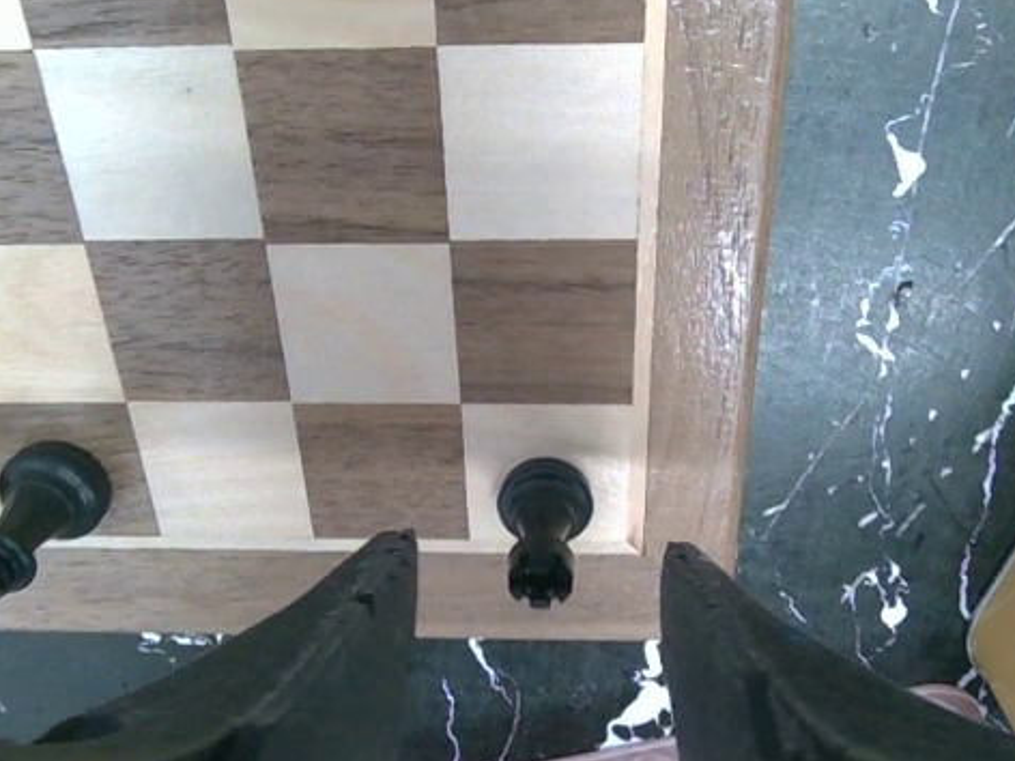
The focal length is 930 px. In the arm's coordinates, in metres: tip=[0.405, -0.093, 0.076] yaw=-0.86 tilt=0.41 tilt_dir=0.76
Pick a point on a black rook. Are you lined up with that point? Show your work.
Black rook: pixel (542, 525)
Going straight down, the gripper lands at: (535, 543)
Gap right in the picture ≈ 0.001 m
Gap up in the picture ≈ -0.003 m
Picture right, in the arm's axes = (cos(yaw), sin(yaw)) = (cos(-0.86), sin(-0.86)) = (0.652, -0.758)
Picture up, in the arm's axes = (-sin(yaw), cos(yaw)) = (0.758, 0.652)
Move = gap right × picture right + gap up × picture up = 0.001 × (0.652, -0.758) + (-0.003) × (0.758, 0.652) = (-0.002, -0.003) m
Target = tip + move = (0.405, -0.093) + (-0.002, -0.003) = (0.403, -0.096) m
Length of the move = √((-0.002)² + (-0.003)²) = 0.004 m
Lined up (within 0.02 m)? 0.004 < 0.02, so yes
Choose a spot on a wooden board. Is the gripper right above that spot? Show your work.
Wooden board: pixel (213, 203)
Going straight down, the gripper lands at: (535, 543)
Gap right in the picture ≈ -0.053 m
Gap up in the picture ≈ 0.051 m
Picture right, in the arm's axes = (cos(yaw), sin(yaw)) = (cos(-0.86), sin(-0.86)) = (0.652, -0.758)
Picture up, in the arm's axes = (-sin(yaw), cos(yaw)) = (0.758, 0.652)
Move = gap right × picture right + gap up × picture up = -0.053 × (0.652, -0.758) + 0.051 × (0.758, 0.652) = (0.004, 0.073) m
Target = tip + move = (0.405, -0.093) + (0.004, 0.073) = (0.409, -0.020) m
Length of the move = √(0.004² + 0.073²) = 0.073 m
Lined up (within 0.02 m)? 0.073 ≥ 0.02, so no
